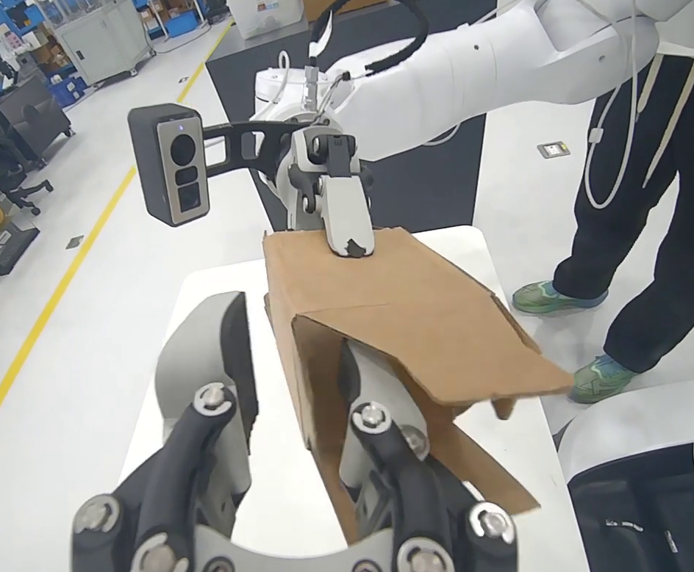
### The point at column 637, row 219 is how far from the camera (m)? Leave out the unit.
0.95

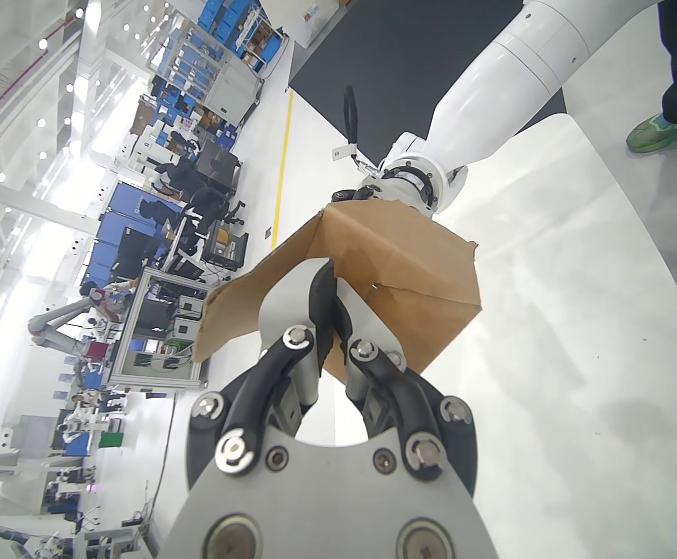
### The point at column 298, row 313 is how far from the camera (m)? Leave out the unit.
0.11

